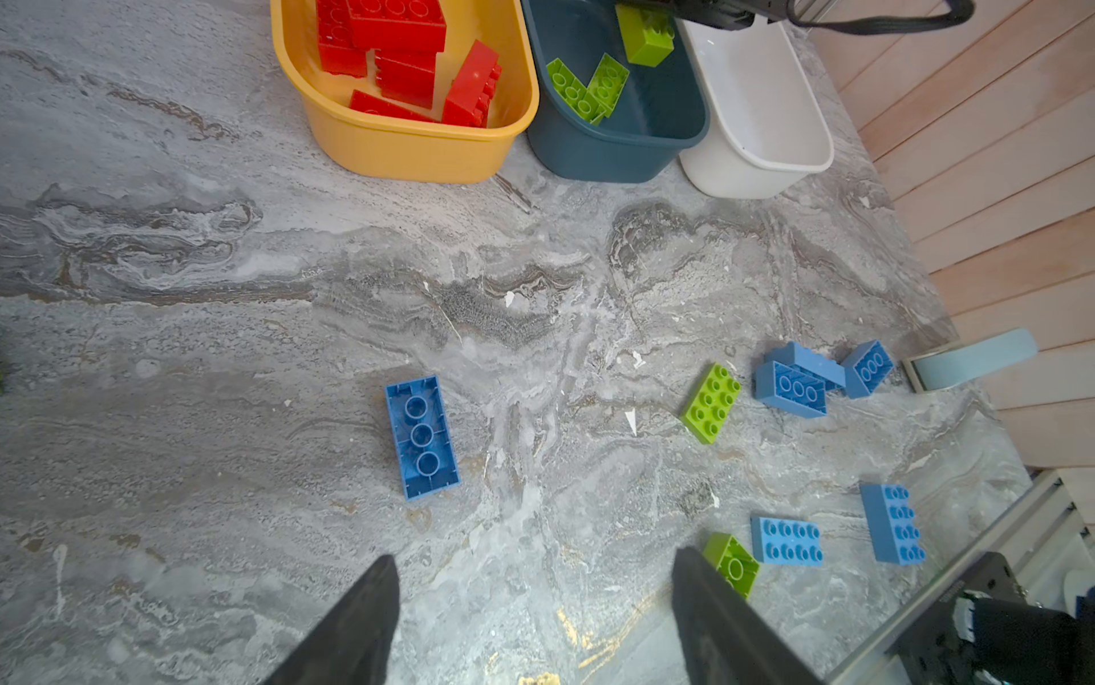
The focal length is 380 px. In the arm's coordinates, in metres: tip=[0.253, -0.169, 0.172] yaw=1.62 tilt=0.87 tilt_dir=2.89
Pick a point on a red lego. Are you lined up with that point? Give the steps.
Red lego: pixel (469, 98)
Spot straight below the gripper: (450, 527)
Offset right in the image ~ -0.016 m, after correcting for the viewing angle (in raw pixels, the point is right of the landing spot)
Offset up in the image ~ 0.255 m
Image right, in the arm's axes = (cos(yaw), sin(yaw)) = (cos(1.62), sin(1.62)) = (-0.049, 0.999)
Image up, in the arm's axes = (-sin(yaw), cos(yaw)) = (-0.999, -0.049)
Move = offset right * image right + offset up * image up = -0.016 * (-0.049, 0.999) + 0.255 * (-0.999, -0.049) = (-0.254, -0.028) m
Target = tip + move = (0.253, -0.169) + (-0.254, -0.028) = (-0.001, -0.197) m
Distance to move = sqrt((-0.254)**2 + (-0.028)**2) = 0.256 m
Lined up (within 0.02 m)? 0.256 >= 0.02, so no
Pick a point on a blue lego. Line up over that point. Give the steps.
Blue lego: pixel (416, 407)
Spot straight below the gripper: (450, 527)
Offset right in the image ~ -0.029 m
Offset up in the image ~ 0.064 m
Image right, in the arm's axes = (cos(yaw), sin(yaw)) = (cos(1.62), sin(1.62)) = (-0.049, 0.999)
Image up, in the arm's axes = (-sin(yaw), cos(yaw)) = (-0.999, -0.049)
Move = offset right * image right + offset up * image up = -0.029 * (-0.049, 0.999) + 0.064 * (-0.999, -0.049) = (-0.063, -0.032) m
Target = tip + move = (0.253, -0.169) + (-0.063, -0.032) = (0.190, -0.201) m
Distance to move = sqrt((-0.063)**2 + (-0.032)**2) = 0.071 m
Lined up already (within 0.02 m)? 0.071 >= 0.02, so no
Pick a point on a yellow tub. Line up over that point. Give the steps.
Yellow tub: pixel (382, 146)
Spot straight below the gripper: (450, 527)
Offset right in the image ~ -0.067 m
Offset up in the image ~ 0.213 m
Image right, in the arm's axes = (cos(yaw), sin(yaw)) = (cos(1.62), sin(1.62)) = (-0.049, 0.999)
Image up, in the arm's axes = (-sin(yaw), cos(yaw)) = (-0.999, -0.049)
Move = offset right * image right + offset up * image up = -0.067 * (-0.049, 0.999) + 0.213 * (-0.999, -0.049) = (-0.210, -0.077) m
Target = tip + move = (0.253, -0.169) + (-0.210, -0.077) = (0.043, -0.246) m
Distance to move = sqrt((-0.210)**2 + (-0.077)**2) = 0.224 m
Lined up already (within 0.02 m)? 0.224 >= 0.02, so no
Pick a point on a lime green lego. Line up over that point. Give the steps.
Lime green lego: pixel (648, 34)
Spot straight below the gripper: (450, 527)
Offset right in the image ~ 0.113 m
Offset up in the image ~ 0.333 m
Image right, in the arm's axes = (cos(yaw), sin(yaw)) = (cos(1.62), sin(1.62)) = (-0.049, 0.999)
Image up, in the arm's axes = (-sin(yaw), cos(yaw)) = (-0.999, -0.049)
Move = offset right * image right + offset up * image up = 0.113 * (-0.049, 0.999) + 0.333 * (-0.999, -0.049) = (-0.338, 0.097) m
Target = tip + move = (0.253, -0.169) + (-0.338, 0.097) = (-0.085, -0.072) m
Distance to move = sqrt((-0.338)**2 + 0.097**2) = 0.352 m
Lined up already (within 0.02 m)? 0.352 >= 0.02, so no
